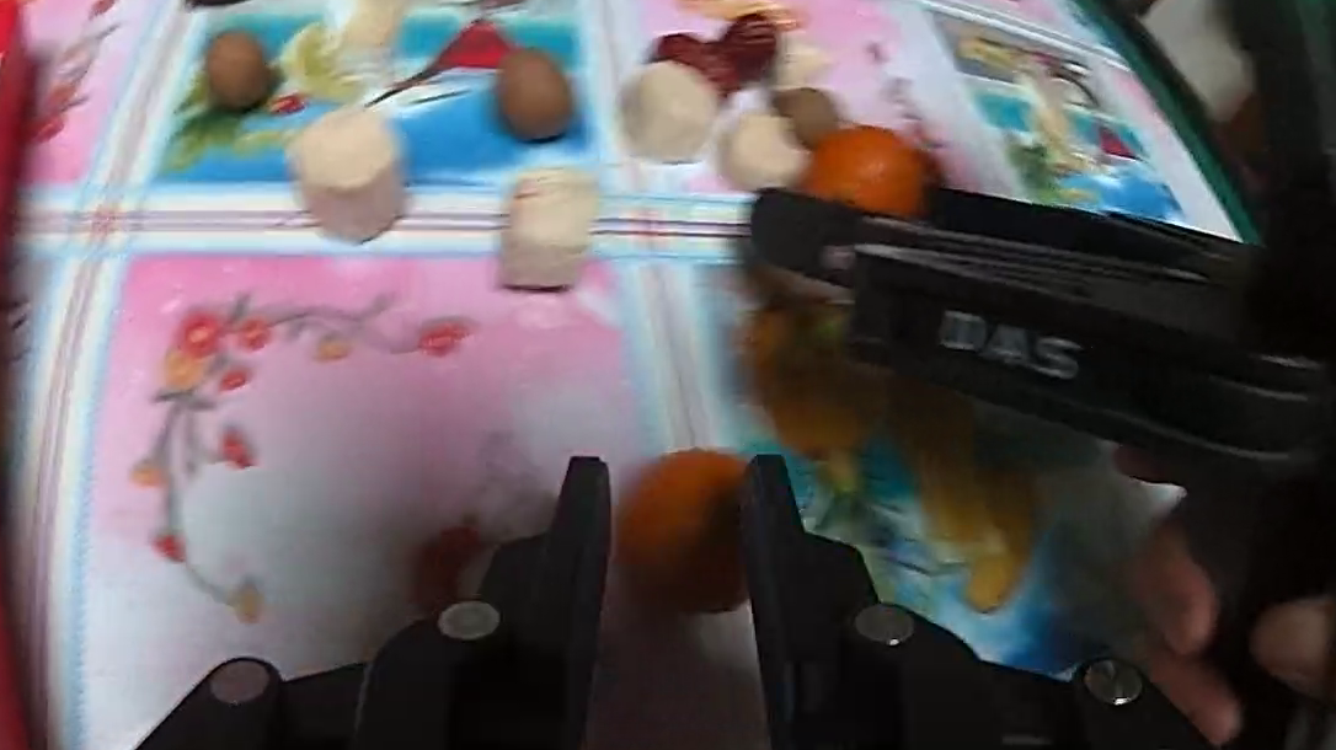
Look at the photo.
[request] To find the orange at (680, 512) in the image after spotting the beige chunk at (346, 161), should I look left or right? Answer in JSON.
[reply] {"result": "right"}
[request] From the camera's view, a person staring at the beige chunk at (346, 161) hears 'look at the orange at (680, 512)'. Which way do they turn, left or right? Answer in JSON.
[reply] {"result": "right"}
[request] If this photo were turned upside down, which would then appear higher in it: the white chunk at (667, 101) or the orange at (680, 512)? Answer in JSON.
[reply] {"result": "the orange"}
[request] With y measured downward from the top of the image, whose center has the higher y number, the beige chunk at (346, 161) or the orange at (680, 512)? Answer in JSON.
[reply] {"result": "the orange"}
